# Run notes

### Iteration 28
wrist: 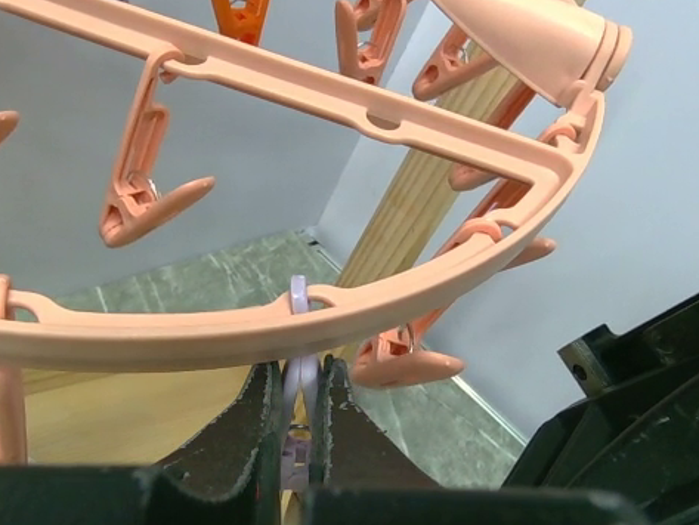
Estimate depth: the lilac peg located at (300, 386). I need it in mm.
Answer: 121 millimetres.

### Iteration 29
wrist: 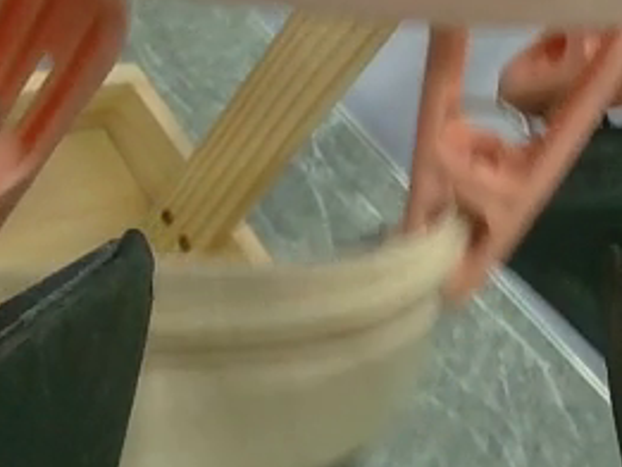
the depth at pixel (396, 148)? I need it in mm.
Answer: 842 millimetres.
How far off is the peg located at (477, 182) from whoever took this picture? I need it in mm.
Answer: 154 millimetres.
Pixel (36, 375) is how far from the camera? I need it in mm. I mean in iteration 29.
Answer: 110 millimetres.
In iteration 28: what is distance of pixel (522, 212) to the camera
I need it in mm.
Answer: 149 millimetres.
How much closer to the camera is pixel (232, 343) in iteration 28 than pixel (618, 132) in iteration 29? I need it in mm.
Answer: 61 millimetres.
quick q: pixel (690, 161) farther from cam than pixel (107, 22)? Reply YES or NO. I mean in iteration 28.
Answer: YES.
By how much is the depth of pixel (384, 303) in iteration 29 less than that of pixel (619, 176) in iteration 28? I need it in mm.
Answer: 511 millimetres.
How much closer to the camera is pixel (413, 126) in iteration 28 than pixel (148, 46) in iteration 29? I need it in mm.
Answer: 575 millimetres.
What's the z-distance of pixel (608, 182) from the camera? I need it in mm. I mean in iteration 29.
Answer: 171 millimetres.
